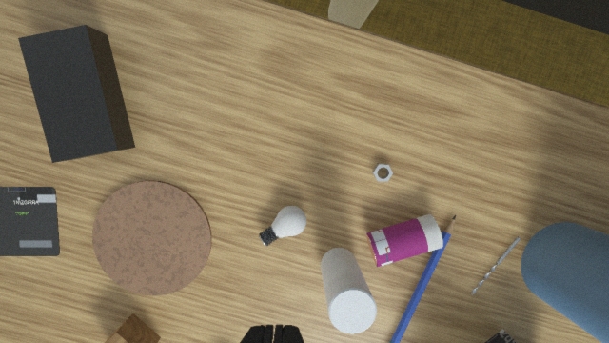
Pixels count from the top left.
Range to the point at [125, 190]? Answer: The point at [125, 190] sits about 29.7 centimeters away.
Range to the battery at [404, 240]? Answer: The battery at [404, 240] sits about 28.4 centimeters away.
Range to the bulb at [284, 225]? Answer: The bulb at [284, 225] sits about 28.4 centimeters away.
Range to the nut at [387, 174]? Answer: The nut at [387, 174] sits about 29.9 centimeters away.
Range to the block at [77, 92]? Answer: The block at [77, 92] sits about 26.2 centimeters away.
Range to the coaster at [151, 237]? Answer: The coaster at [151, 237] sits about 30.1 centimeters away.
